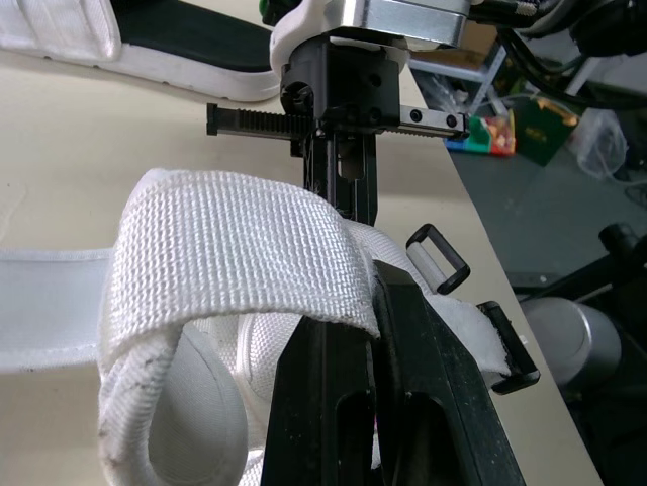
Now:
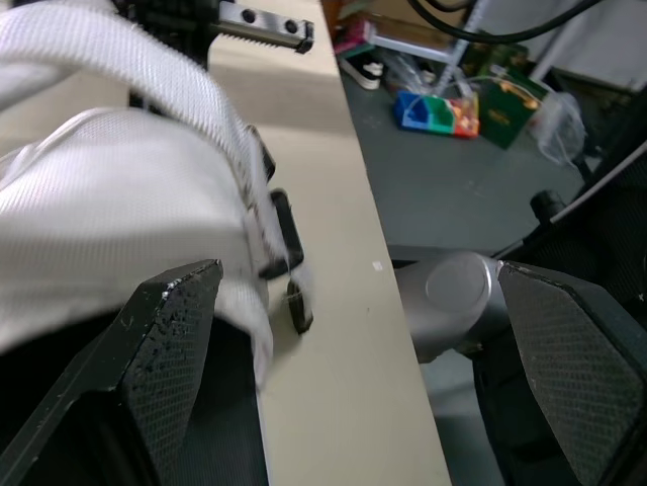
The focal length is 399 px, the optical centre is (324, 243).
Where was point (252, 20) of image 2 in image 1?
[419, 119]
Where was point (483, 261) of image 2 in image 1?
[579, 310]
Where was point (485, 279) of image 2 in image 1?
[584, 330]
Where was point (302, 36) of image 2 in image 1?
[461, 129]
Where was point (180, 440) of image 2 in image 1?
on the gripper
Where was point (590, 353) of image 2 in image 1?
on the gripper
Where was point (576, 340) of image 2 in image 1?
on the gripper
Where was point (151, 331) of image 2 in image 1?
on the gripper
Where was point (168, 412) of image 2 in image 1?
on the gripper
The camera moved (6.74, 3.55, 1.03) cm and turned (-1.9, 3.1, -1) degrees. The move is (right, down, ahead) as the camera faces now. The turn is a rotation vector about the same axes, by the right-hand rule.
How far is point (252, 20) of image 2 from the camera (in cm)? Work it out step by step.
Match in image 1: (419, 119)
Lens distortion: small
Without the rotation = (419, 119) rotated by (1.9, -3.1, 1) degrees = (400, 107)
Disparity in x = 400 − 252 = 148 px
Pixels from centre = 400 − 324 = 76 px
Depth = (focal length × move right − pixels from centre × move ahead) ÷ disparity = (399 × 6.74 − 76 × 1.03) ÷ 148 = (2689.26 − 78.28) ÷ 148 = 2610.98 ÷ 148 = 17.6 cm
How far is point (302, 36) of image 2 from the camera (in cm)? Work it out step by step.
Match in image 1: (461, 129)
Lens distortion: small
Without the rotation = (461, 129) rotated by (1.9, -3.1, 1) degrees = (441, 119)
Disparity in x = 441 − 302 = 139 px
Pixels from centre = 441 − 324 = 117 px
Depth = (focal length × move right − pixels from centre × move ahead) ÷ disparity = (399 × 6.74 − 117 × 1.03) ÷ 139 = (2689.26 − 120.51) ÷ 139 = 2568.75 ÷ 139 = 18.5 cm
